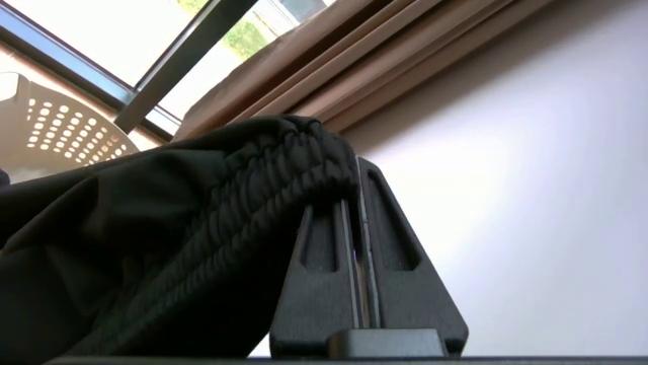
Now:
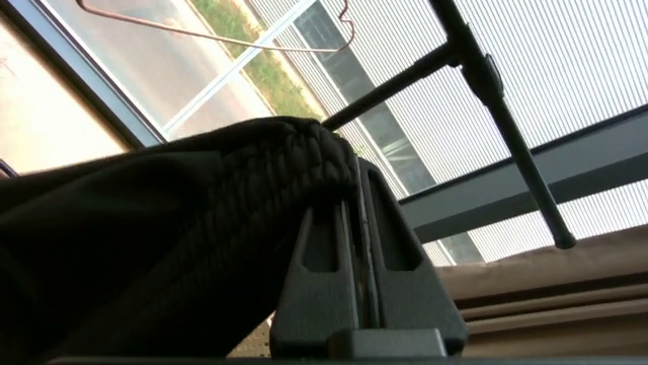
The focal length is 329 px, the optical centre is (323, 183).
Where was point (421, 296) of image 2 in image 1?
on the gripper
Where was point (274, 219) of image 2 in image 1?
on the gripper
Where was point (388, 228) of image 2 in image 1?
on the gripper
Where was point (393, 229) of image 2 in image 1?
on the gripper
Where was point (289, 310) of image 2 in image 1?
on the gripper
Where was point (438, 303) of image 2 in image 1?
on the gripper
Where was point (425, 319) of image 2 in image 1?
on the gripper
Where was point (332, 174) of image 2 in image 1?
on the gripper
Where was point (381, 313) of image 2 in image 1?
on the gripper
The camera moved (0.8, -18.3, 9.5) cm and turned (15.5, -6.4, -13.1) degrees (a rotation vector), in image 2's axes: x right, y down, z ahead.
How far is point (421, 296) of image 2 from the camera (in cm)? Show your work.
In image 1: it moves with the camera, so can't triangulate
Estimated depth ≈ 7.8 cm
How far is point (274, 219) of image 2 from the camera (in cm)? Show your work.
In image 1: it moves with the camera, so can't triangulate
Estimated depth ≈ 10.7 cm
